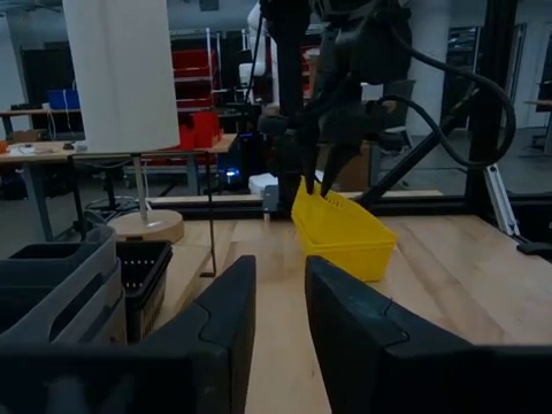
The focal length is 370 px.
From this vantage point, how far off is the point at (323, 390)?

13 inches

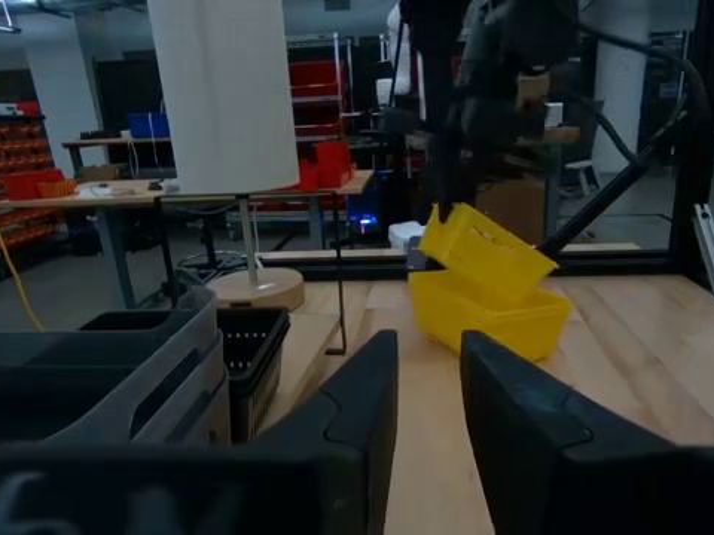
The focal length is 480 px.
From this vantage point, how far off is the point at (72, 268)?

154 inches

